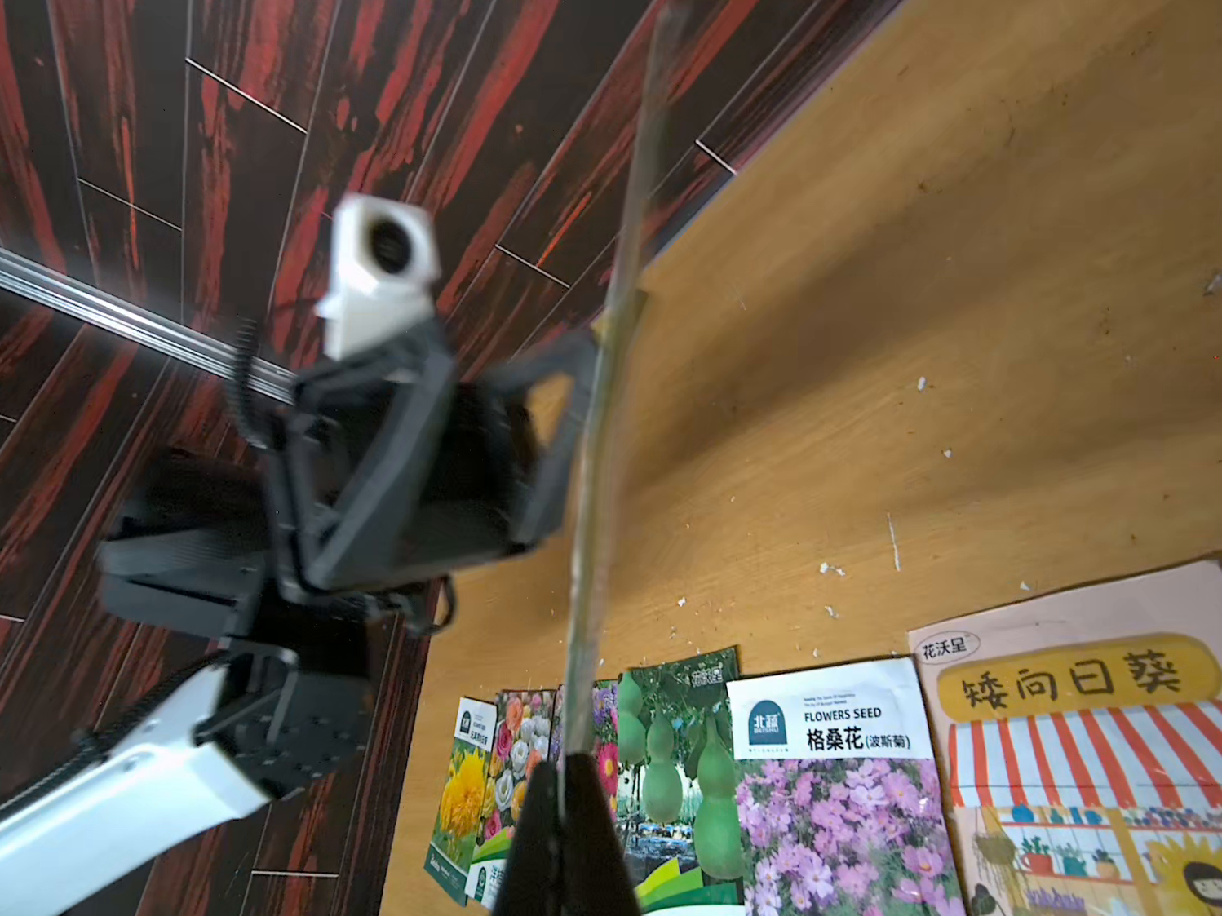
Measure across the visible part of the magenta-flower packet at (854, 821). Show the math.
True size ≈ 10.3 cm
Opposite edges: (743, 832), (943, 813)
Size in pixels = √((943 - 743)² + (832 - 813)²) = 201 px
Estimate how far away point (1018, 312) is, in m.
0.279
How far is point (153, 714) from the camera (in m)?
0.263
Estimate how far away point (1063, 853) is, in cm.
20.4
